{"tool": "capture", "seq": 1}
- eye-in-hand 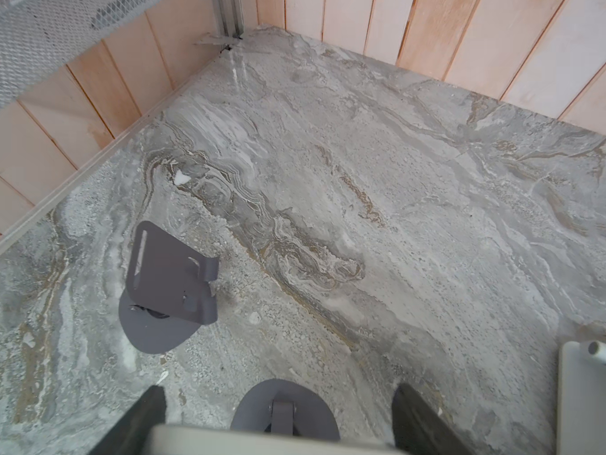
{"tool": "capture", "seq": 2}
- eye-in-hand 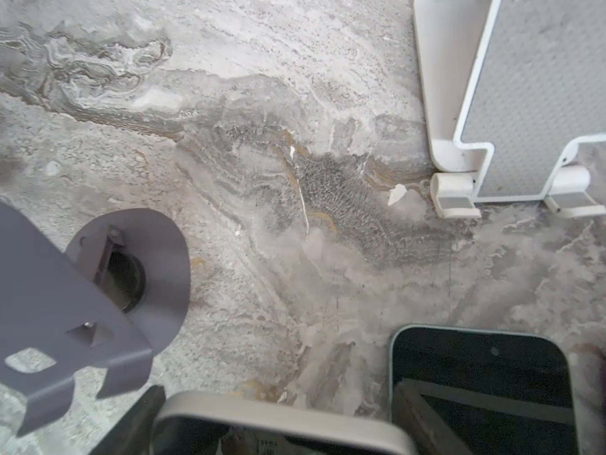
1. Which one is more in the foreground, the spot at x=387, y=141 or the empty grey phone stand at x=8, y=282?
the empty grey phone stand at x=8, y=282
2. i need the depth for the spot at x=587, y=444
about 0.138 m
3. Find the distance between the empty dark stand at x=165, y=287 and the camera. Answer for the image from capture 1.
about 0.215 m
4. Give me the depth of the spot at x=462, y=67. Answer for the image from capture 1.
about 0.400 m
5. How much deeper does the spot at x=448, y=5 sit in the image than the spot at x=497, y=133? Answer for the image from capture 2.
about 0.041 m
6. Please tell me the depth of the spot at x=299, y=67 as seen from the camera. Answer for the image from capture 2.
about 0.189 m
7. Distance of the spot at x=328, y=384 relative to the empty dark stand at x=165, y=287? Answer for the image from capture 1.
about 0.147 m
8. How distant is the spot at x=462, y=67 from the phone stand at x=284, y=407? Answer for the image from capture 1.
about 0.420 m
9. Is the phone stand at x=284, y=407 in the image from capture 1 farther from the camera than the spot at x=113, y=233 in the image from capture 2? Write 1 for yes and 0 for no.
1
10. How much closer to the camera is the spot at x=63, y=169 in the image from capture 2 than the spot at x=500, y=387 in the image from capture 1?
0.063 m
